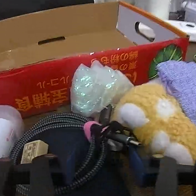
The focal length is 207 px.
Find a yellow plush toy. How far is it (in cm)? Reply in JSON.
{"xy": [162, 127], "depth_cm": 15.8}
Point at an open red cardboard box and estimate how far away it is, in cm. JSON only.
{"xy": [62, 82], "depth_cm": 22.9}
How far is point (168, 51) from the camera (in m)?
0.259
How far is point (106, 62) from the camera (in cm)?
23.2
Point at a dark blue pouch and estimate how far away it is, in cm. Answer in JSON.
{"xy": [76, 146], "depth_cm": 16.6}
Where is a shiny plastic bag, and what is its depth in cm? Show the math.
Location: (96, 88)
Opposite edges: (71, 109), (113, 69)
Apparent size = √((113 - 71)² + (109 - 69)²) = 58 px
Actual size ≈ 5.6 cm
Depth = focal length × actual size / apparent size = 207 × 5.6 / 58 = 20.0 cm
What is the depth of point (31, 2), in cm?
38.7
